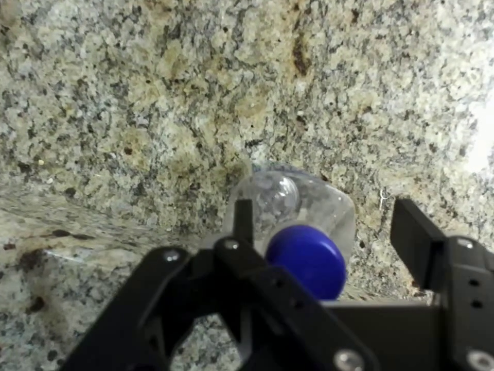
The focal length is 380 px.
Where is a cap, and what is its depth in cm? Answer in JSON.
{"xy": [307, 259], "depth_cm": 13.7}
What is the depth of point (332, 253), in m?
0.137
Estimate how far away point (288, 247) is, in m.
0.139
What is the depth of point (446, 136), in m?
0.313
